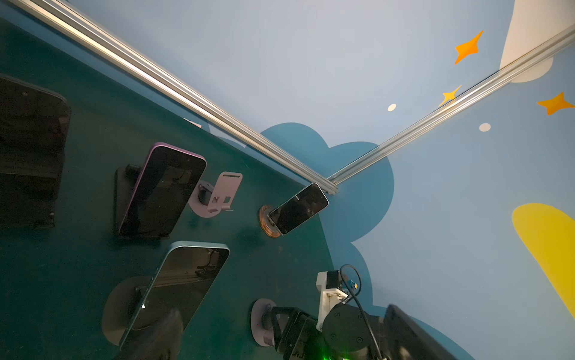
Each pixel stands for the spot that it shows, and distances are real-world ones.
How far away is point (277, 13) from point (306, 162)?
429mm

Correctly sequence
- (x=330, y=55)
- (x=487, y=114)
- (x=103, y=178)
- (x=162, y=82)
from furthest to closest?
(x=487, y=114)
(x=330, y=55)
(x=162, y=82)
(x=103, y=178)

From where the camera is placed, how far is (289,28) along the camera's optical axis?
15.33 inches

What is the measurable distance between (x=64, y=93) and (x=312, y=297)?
65.5 cm

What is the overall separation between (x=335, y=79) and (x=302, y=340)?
1.696ft

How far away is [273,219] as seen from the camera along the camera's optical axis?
510mm

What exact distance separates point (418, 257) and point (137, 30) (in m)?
0.853

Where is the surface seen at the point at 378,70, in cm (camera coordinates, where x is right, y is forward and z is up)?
(23.8, 50.1, 29.8)

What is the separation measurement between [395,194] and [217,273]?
668mm

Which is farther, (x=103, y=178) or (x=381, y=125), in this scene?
(x=381, y=125)

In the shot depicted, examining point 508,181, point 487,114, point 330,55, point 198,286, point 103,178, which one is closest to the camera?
point 198,286

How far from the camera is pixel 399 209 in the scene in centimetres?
68.5

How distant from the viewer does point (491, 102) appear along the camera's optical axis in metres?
0.592

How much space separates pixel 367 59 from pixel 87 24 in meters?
0.523

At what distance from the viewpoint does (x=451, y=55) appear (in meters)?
0.507

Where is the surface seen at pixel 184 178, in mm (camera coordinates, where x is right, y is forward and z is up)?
(-136, 276, 26)

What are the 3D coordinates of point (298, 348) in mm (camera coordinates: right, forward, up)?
(23, 284, -196)

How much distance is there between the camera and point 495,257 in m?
0.523

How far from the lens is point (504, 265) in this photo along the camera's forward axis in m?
0.509

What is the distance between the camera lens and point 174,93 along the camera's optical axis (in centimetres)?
40.3

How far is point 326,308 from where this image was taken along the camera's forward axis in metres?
0.312

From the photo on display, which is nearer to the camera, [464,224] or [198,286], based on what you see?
[198,286]

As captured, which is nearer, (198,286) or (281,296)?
(198,286)
